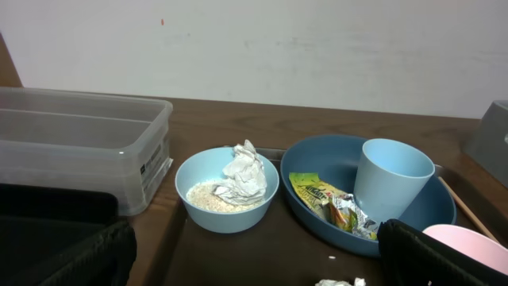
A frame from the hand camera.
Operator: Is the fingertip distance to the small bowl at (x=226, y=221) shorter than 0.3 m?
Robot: Yes.
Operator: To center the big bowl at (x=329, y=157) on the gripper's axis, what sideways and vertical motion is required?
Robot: Right by 0.112 m, down by 0.119 m.
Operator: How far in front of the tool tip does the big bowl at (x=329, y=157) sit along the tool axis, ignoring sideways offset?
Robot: 0.271 m.
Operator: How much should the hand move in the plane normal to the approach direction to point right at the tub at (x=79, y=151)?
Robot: Left by 0.167 m, down by 0.041 m.
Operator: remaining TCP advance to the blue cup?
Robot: 0.144 m.
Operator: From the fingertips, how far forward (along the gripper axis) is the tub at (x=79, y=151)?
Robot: 0.144 m.
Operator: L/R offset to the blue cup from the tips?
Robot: Right by 0.141 m.
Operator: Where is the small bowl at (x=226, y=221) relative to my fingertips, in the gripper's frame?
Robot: Left by 0.029 m, down by 0.114 m, forward by 0.130 m.
